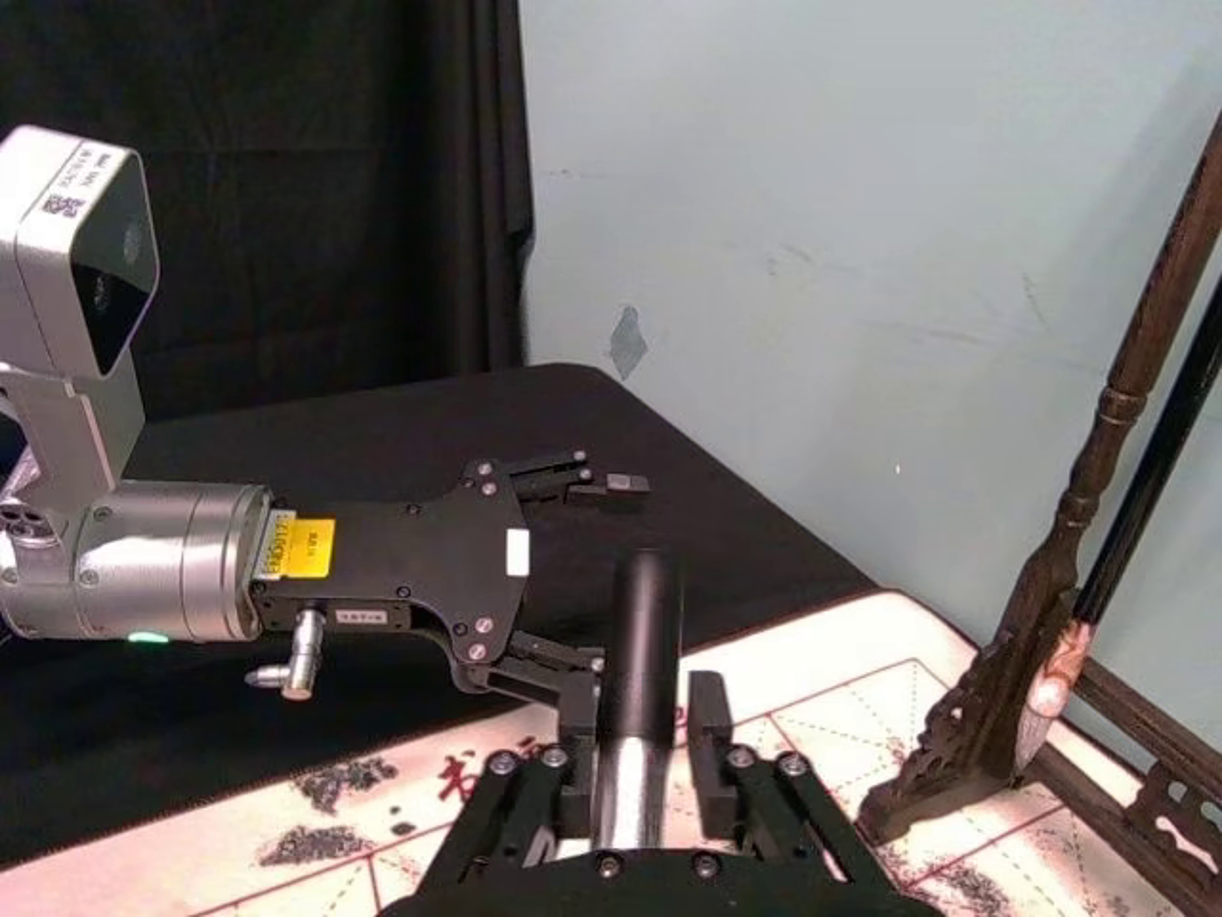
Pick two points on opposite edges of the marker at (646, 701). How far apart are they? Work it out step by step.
Real span: about 1.6 cm
Edge pixels: (602, 697), (674, 704)
Span in the image = sqrt((674 - 602)^2 + (704 - 697)^2) = 72 px
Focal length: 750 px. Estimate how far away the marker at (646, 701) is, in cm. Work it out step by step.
Depth = focal length * real span / span in the image = 750 * 1.6 / 72 = 16.7 cm
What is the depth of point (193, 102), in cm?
68.6
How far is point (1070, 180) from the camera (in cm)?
33.8
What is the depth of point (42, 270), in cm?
15.1
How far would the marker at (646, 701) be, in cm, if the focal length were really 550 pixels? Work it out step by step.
Depth = focal length * real span / span in the image = 550 * 1.6 / 72 = 12.2 cm
